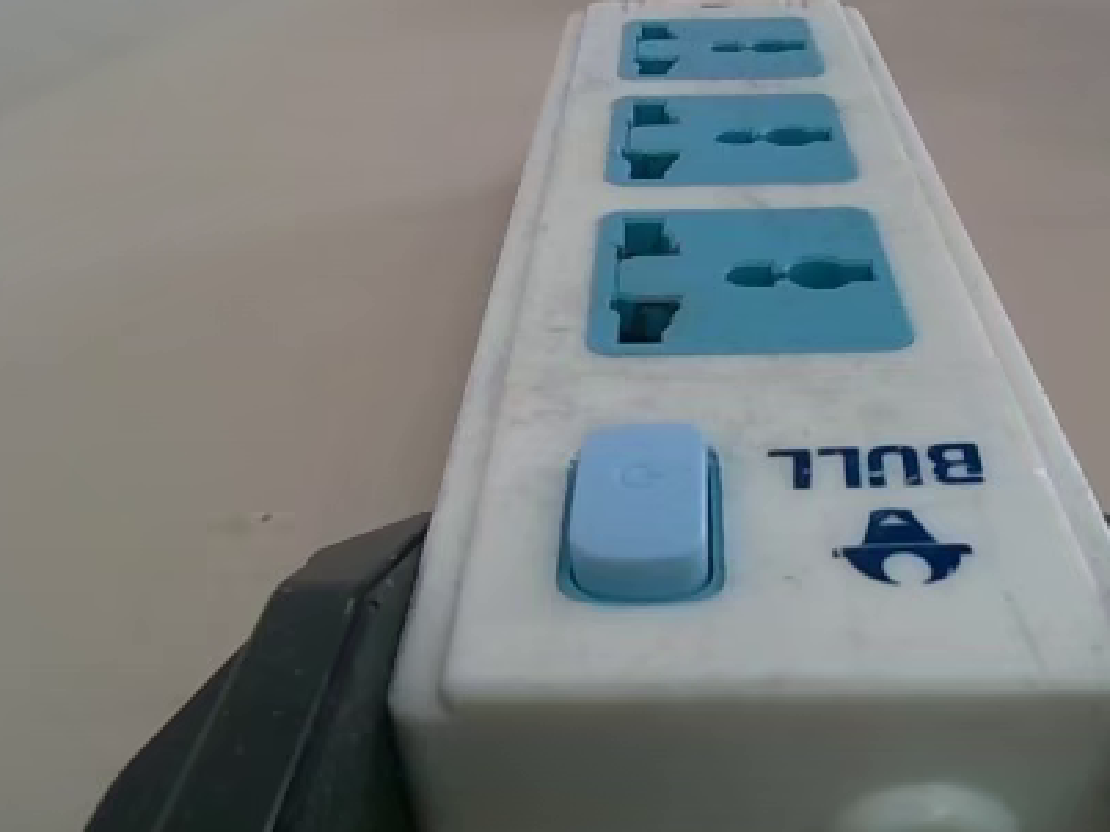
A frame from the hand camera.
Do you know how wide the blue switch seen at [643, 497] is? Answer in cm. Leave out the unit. 1.1
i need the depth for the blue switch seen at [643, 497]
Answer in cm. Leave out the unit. 8.3
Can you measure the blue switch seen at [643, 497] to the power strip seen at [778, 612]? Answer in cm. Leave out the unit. 1.4
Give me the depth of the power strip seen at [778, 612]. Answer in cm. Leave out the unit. 7.8
